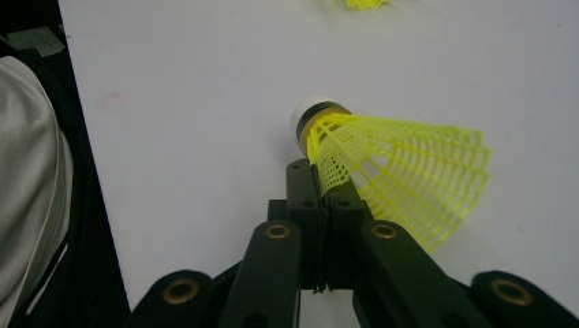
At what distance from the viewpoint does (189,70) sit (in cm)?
18.2

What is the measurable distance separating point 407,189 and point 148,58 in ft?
0.562

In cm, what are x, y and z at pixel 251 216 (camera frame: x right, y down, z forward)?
(-1.6, 2.3, 13.0)

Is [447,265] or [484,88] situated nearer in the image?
[447,265]

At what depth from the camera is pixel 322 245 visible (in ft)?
0.265

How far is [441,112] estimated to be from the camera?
167 millimetres

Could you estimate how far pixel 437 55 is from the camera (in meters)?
0.196

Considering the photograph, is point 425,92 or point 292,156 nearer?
point 292,156

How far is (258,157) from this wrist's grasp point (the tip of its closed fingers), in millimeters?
43

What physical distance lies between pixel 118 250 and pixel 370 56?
178mm

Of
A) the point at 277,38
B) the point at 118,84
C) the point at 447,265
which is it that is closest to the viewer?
the point at 447,265

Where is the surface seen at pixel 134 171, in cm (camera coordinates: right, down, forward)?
(-7.4, 0.4, 14.1)

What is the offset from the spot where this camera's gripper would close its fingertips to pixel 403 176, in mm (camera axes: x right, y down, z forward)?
(43, -1, 21)

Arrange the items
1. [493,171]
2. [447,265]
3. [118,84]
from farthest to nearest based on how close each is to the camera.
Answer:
[118,84] → [493,171] → [447,265]

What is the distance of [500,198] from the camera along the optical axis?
5.44 inches

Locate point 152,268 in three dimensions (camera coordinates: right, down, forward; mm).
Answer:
(-54, 41, 117)

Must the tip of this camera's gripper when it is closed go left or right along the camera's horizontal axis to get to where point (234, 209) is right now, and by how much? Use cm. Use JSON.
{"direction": "left", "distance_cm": 3.3}

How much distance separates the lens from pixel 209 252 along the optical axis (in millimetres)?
121

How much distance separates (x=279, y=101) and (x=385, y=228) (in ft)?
0.369

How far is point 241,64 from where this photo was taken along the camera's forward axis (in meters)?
0.185

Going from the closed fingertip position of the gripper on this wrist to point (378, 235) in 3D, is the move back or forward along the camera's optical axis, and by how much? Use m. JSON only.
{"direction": "back", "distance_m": 0.043}

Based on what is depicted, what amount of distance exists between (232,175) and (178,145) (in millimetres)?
34

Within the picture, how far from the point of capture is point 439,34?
20.9cm

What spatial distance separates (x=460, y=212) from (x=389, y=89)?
0.283ft

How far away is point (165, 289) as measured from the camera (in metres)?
0.055

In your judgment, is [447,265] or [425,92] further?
[425,92]
